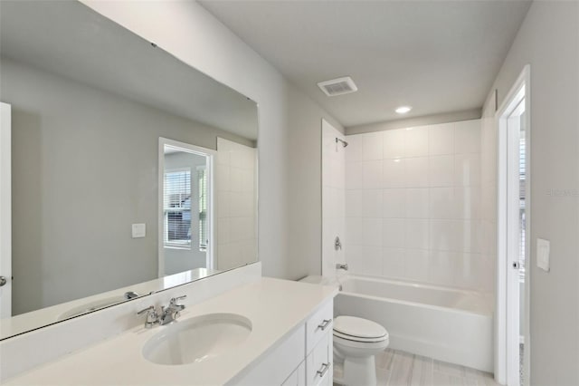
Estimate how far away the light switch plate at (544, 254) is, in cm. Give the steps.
Opposite edges: (544, 239), (543, 270)
True span ≈ 13.4 cm
Apparent span = √((544 - 543)² + (270 - 239)²) = 31 px
Focal length ≈ 290 px
Distance from the camera = focal length × true span / apparent span = 290 × 13.4 / 31 = 125.4 cm
